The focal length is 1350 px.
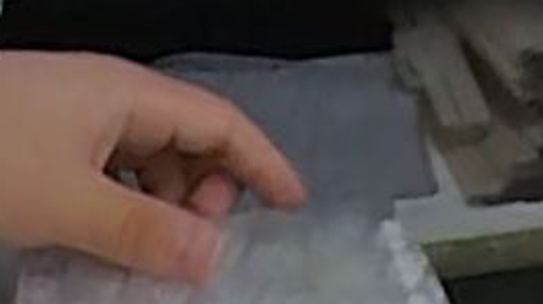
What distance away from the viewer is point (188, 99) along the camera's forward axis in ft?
1.419

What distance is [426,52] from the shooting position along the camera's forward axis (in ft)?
2.005

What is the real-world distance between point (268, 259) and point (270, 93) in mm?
197

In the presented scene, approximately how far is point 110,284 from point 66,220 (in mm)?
24

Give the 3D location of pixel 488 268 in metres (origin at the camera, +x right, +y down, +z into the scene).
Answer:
(0.087, 0.047, 0.553)

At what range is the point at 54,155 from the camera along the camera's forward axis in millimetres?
412

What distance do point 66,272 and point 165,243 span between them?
3.1 cm

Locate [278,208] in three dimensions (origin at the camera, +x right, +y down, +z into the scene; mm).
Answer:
(2, 18, 440)

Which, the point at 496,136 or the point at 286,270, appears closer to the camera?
the point at 286,270

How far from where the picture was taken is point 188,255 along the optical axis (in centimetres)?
40.3

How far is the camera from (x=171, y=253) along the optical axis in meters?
0.404

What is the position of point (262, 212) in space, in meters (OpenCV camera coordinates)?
(-0.003, 0.019, 0.434)

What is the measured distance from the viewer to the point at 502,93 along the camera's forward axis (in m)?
0.590

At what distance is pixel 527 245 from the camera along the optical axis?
1.828ft

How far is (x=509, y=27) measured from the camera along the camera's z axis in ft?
1.891

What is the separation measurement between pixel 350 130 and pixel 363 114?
1.2 cm

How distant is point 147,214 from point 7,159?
4.7cm

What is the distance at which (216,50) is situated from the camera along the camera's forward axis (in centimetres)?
60.6
